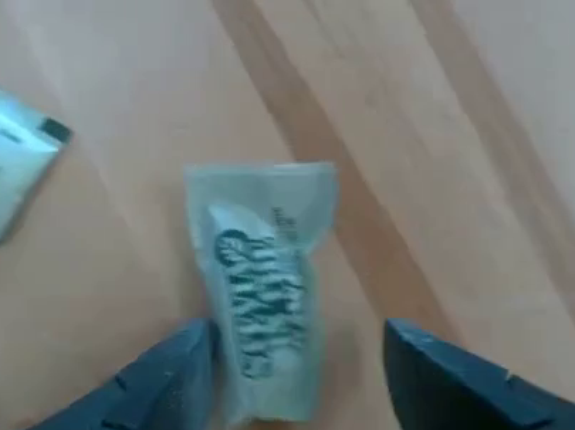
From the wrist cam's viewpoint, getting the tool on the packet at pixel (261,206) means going up.
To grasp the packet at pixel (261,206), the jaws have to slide left.
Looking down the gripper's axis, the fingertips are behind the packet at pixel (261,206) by 0.5 inches.
